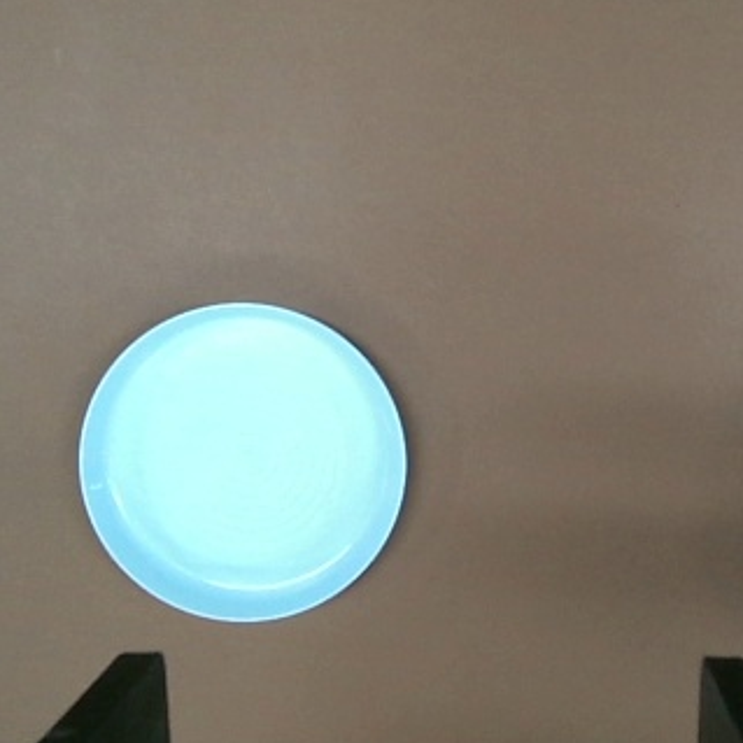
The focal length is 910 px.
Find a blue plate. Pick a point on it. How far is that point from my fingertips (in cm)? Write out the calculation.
Where the fingertips would meet: pixel (433, 707), depth ≈ 16.4 cm
Blue plate: pixel (241, 450), depth ≈ 53.2 cm
Ahead = object depth − fingertip depth = 53.2 − 16.4 = 36.8 cm
Right of the fingertips ≈ -13.6 cm
Down from the fingertips ≈ -1.2 cm
Straight-line distance = √(ahead² + right² + down²) = √(36.8² + (-13.6)² + (-1.2)²) = 39.3 cm
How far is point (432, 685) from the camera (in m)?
0.555
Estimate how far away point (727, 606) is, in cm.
56.4
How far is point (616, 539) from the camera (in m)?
0.556
